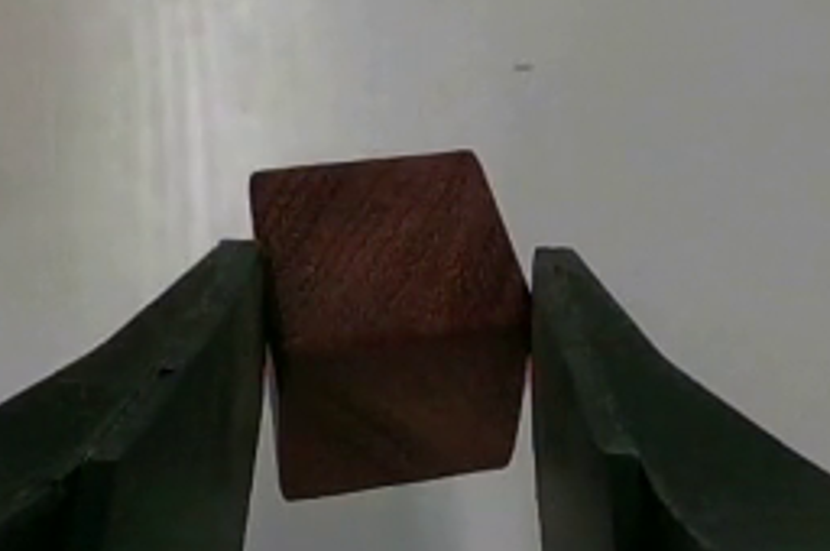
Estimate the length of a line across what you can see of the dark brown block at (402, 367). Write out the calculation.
Physical size ≈ 3.9 cm
Edges: (381, 161), (414, 480)
Size in the image = √((414 - 381)² + (480 - 161)²) = 321 px
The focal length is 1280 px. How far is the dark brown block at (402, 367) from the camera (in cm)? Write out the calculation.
Distance = focal length × physical size / size in the image = 1280 × 3.9 / 321 = 15.6 cm
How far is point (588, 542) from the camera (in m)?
0.086
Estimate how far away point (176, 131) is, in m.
0.256
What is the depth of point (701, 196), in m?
0.272
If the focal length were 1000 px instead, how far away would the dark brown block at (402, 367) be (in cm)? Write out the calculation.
Distance = focal length × physical size / size in the image = 1000 × 3.9 / 321 = 12.1 cm
